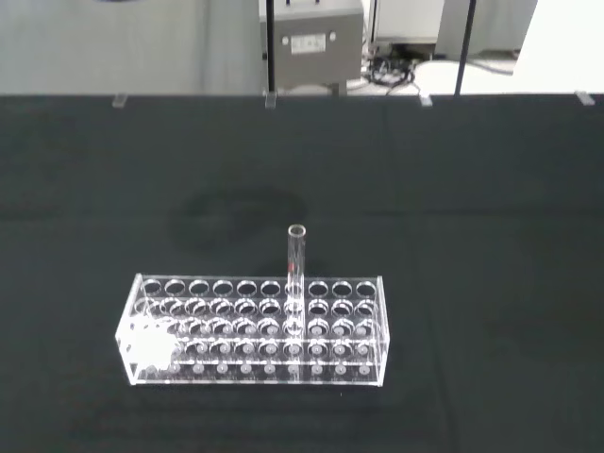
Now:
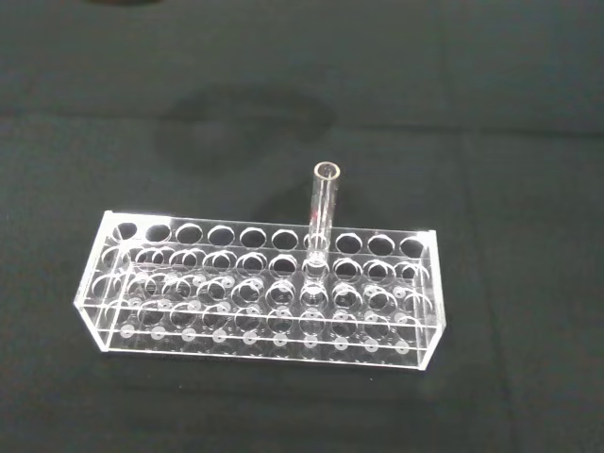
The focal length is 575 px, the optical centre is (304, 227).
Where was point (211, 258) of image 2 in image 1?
[216, 305]
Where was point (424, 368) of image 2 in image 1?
[381, 383]
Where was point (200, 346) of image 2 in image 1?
[208, 376]
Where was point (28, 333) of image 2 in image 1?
[74, 373]
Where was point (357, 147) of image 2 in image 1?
[326, 227]
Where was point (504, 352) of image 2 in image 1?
[444, 370]
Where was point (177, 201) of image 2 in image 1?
[187, 273]
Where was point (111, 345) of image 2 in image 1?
[139, 377]
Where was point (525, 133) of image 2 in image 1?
[456, 212]
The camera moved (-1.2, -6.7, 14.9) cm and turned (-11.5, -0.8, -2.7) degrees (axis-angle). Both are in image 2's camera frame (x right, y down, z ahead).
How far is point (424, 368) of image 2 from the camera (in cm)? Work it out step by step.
Same point in image 1: (381, 383)
Lens distortion: small
Corrected for the turn = (381, 383) rotated by (11.5, 0.8, 2.7) degrees = (382, 268)
Shift in y = 268 - 368 = -100 px
Pixels from centre = 268 - 227 = 41 px
Depth = (focal length * move down - pixels from centre * move ahead) / shift = (575 * (-6.7) - 41 * 14.9) / (-100) = (-3852.5 - 610.9) / (-100) = -4463.4 / (-100) = 44.6 cm
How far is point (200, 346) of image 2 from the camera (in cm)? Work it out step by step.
Same point in image 1: (208, 376)
Lens distortion: small
Corrected for the turn = (208, 376) rotated by (11.5, 0.8, 2.7) degrees = (215, 253)
Shift in y = 253 - 346 = -93 px
Pixels from centre = 253 - 227 = 26 px
Depth = (focal length * move down - pixels from centre * move ahead) / shift = (575 * (-6.7) - 26 * 14.9) / (-93) = (-3852.5 - 387.4) / (-93) = -4239.9 / (-93) = 45.6 cm
